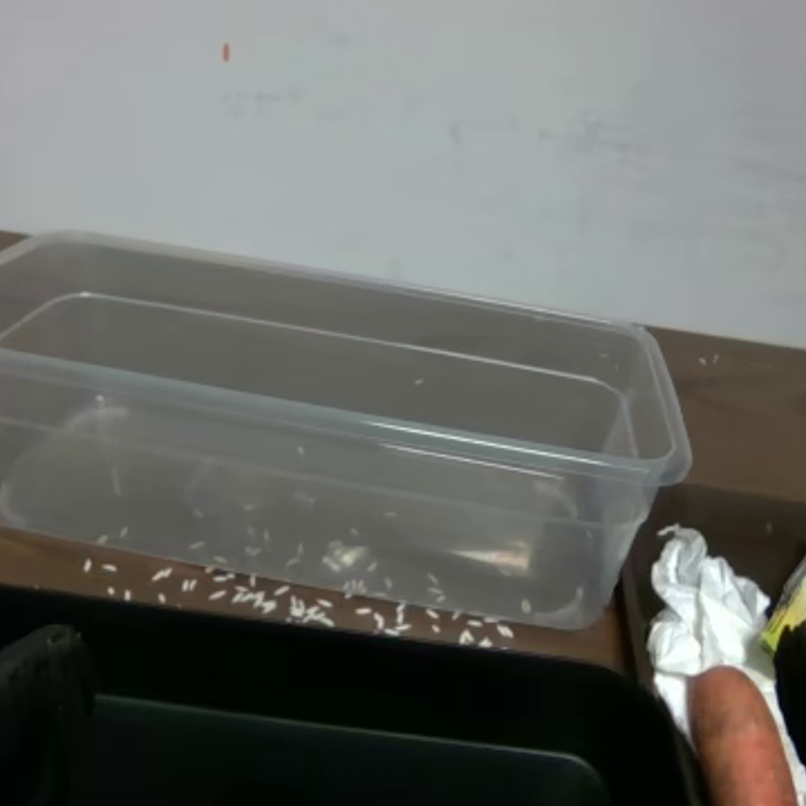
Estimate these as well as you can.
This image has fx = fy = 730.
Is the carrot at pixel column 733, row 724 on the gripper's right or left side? That's right.
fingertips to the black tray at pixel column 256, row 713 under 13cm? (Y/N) N
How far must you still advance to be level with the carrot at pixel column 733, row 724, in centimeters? 10.8cm more.
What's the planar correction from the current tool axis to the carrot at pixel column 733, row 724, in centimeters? You'd move 10.4cm to the right and 14.1cm down.
